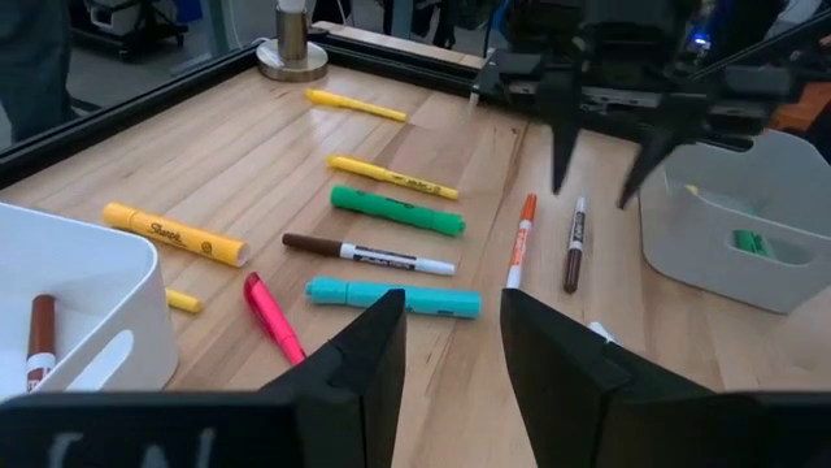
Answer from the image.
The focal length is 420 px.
> Where is the yellow marker located at x=339, y=161 relative to the slim brown-capped marker located at x=42, y=359 in the image, left or right?
A. right
B. left
A
> is the green marker located at x=382, y=207 right of your jaws?
A. No
B. Yes
A
> With the camera as the reference point, is the yellow marker located at x=339, y=161 closer or farther than the slim brown-capped marker located at x=42, y=359?
A. closer
B. farther
B
